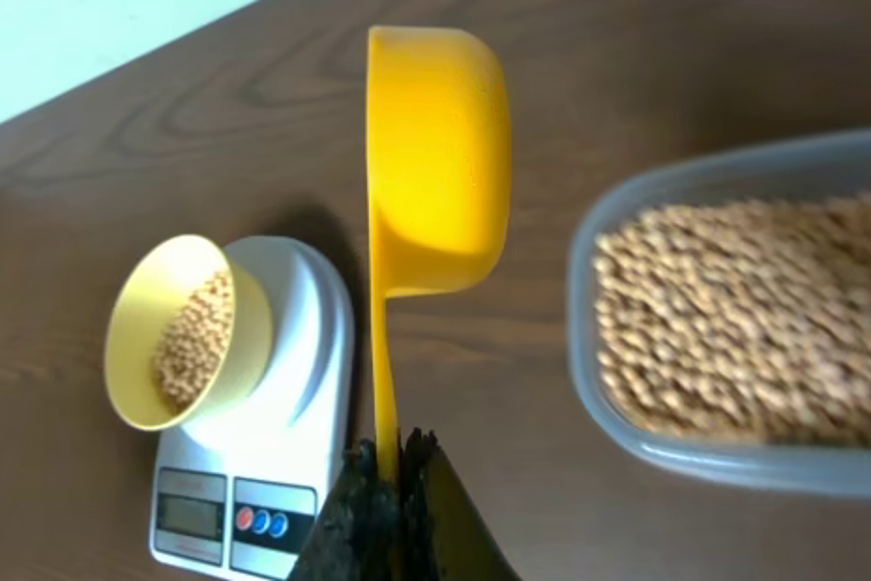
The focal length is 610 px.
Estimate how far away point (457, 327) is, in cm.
35.4
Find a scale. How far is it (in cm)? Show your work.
Location: (248, 463)
Edge pixels: (208, 574), (319, 253)
Apparent size = sqrt((319 - 208)^2 + (574 - 253)^2) = 340 px
Physical size ≈ 21.5 cm
Depth = focal length * physical size / apparent size = 610 * 21.5 / 340 = 38.6 cm
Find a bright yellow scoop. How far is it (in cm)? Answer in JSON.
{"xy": [441, 160], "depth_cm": 11.8}
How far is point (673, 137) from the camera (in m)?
0.318
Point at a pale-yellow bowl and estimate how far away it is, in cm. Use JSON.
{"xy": [186, 259], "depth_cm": 38.9}
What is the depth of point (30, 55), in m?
0.678
